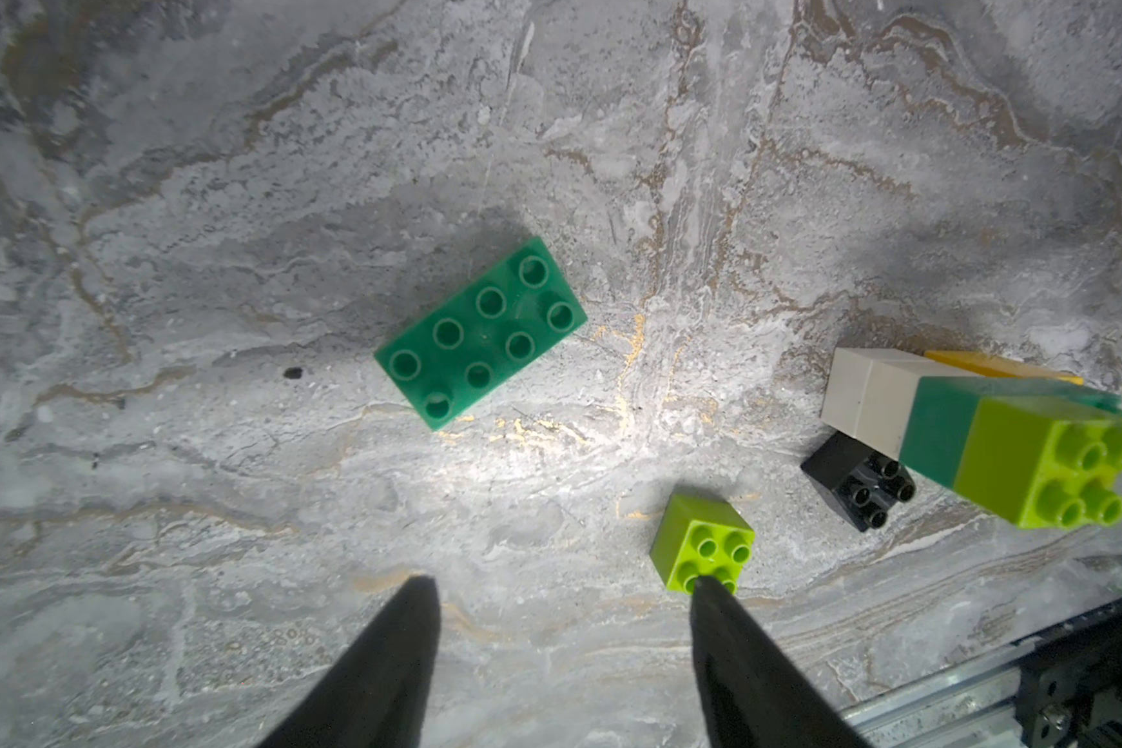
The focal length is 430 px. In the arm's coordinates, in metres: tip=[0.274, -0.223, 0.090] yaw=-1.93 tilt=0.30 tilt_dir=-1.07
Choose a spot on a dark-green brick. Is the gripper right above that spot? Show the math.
Dark-green brick: at (481, 334)
Going straight down, the gripper lands at: (524, 445)
Error right in the image ≈ -0.015 m
Error up in the image ≈ 0.047 m
Image right, in the arm's axes = (cos(yaw), sin(yaw)) = (cos(-1.93), sin(-1.93)) = (-0.352, -0.936)
Image up, in the arm's axes = (-sin(yaw), cos(yaw)) = (0.936, -0.352)
Move = error right × image right + error up × image up = -0.015 × (-0.352, -0.936) + 0.047 × (0.936, -0.352) = (0.049, -0.003) m
New position = tip + move = (0.274, -0.223) + (0.049, -0.003) = (0.323, -0.226) m
Length of the move = √(0.049² + (-0.003)²) = 0.049 m
Lined up (within 0.02 m)? 0.049 ≥ 0.02, so no
